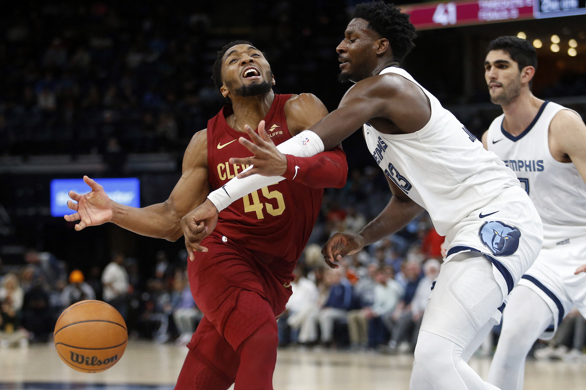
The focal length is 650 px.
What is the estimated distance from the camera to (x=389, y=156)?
327 centimetres

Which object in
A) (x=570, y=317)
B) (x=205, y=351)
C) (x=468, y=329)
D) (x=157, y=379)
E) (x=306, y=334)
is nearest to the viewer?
(x=468, y=329)

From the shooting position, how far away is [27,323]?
1353 centimetres

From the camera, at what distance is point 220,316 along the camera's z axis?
3300 millimetres

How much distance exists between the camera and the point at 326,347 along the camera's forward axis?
11.6 metres

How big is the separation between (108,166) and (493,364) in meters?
13.0

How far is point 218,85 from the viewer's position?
3811mm

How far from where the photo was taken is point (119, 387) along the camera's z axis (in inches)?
266

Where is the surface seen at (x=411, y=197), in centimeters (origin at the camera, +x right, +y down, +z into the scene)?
(62, 1, 337)

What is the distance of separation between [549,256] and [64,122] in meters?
14.9

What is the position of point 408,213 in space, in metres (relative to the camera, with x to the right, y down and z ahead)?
(0.67, 0.11, 3.74)

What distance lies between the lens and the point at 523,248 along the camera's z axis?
306cm

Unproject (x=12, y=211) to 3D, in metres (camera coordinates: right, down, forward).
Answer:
(-6.89, 0.42, 15.92)

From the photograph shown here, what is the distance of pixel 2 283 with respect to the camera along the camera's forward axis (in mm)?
13839

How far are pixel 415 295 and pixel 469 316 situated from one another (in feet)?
25.2

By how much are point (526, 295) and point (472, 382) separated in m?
1.22

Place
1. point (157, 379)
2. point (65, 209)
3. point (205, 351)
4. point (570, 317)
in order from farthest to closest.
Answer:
point (65, 209) → point (570, 317) → point (157, 379) → point (205, 351)

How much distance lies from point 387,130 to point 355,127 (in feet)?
0.90

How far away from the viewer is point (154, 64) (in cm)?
1856

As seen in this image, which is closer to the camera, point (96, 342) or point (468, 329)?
point (468, 329)

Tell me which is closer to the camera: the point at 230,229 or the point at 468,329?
the point at 468,329

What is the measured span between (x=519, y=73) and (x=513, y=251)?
1.48 meters
